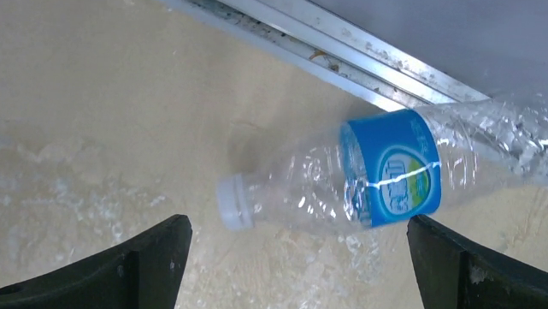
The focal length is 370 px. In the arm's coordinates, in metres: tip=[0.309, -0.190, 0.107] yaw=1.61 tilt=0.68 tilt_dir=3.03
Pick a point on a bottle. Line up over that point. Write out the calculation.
Bottle: pixel (397, 165)
Where the gripper would land: (285, 184)
Gap right in the picture ≈ 0.058 m
Gap up in the picture ≈ 0.015 m
Picture right, in the arm's axes = (cos(yaw), sin(yaw)) = (cos(1.61), sin(1.61)) = (-0.039, 0.999)
Picture up, in the arm's axes = (-sin(yaw), cos(yaw)) = (-0.999, -0.039)
Move = gap right * picture right + gap up * picture up = 0.058 * (-0.039, 0.999) + 0.015 * (-0.999, -0.039) = (-0.017, 0.057) m
New position = tip + move = (0.309, -0.190) + (-0.017, 0.057) = (0.292, -0.133) m
Length of the move = sqrt((-0.017)^2 + 0.057^2) = 0.059 m
Lined up before the move (within 0.02 m)? 0.059 >= 0.02, so no
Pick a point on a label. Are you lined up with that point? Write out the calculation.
Label: pixel (395, 139)
Where the gripper would land: (285, 184)
Gap right in the picture ≈ 0.057 m
Gap up in the picture ≈ 0.028 m
Picture right, in the arm's axes = (cos(yaw), sin(yaw)) = (cos(1.61), sin(1.61)) = (-0.039, 0.999)
Picture up, in the arm's axes = (-sin(yaw), cos(yaw)) = (-0.999, -0.039)
Move = gap right * picture right + gap up * picture up = 0.057 * (-0.039, 0.999) + 0.028 * (-0.999, -0.039) = (-0.030, 0.056) m
New position = tip + move = (0.309, -0.190) + (-0.030, 0.056) = (0.279, -0.134) m
Length of the move = sqrt((-0.030)^2 + 0.056^2) = 0.064 m
Lined up (within 0.02 m)? 0.064 >= 0.02, so no
